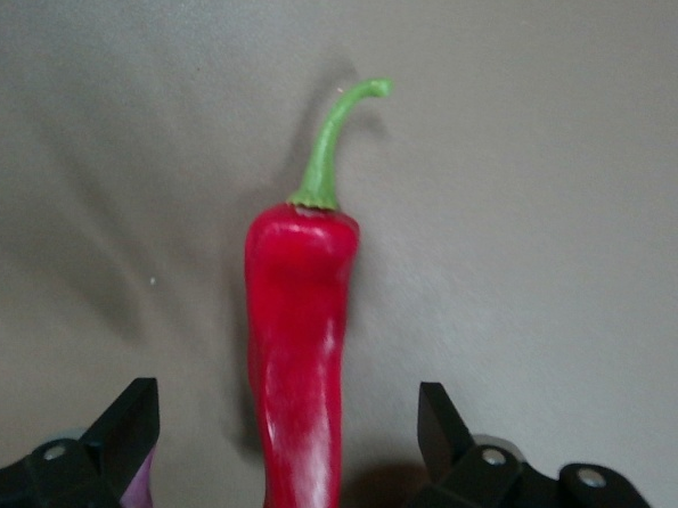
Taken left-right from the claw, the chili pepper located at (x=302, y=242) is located 0.6 cm to the right.
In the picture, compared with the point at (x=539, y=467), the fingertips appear higher.
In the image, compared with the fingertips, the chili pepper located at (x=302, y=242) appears higher.
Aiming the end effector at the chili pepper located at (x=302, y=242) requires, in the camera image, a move up.
